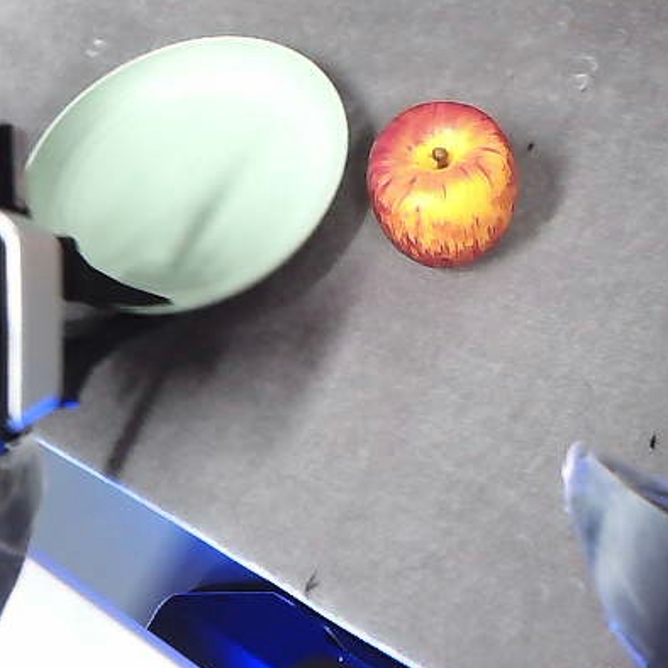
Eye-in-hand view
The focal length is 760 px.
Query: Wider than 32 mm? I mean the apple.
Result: Yes
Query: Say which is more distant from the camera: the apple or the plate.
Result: The plate
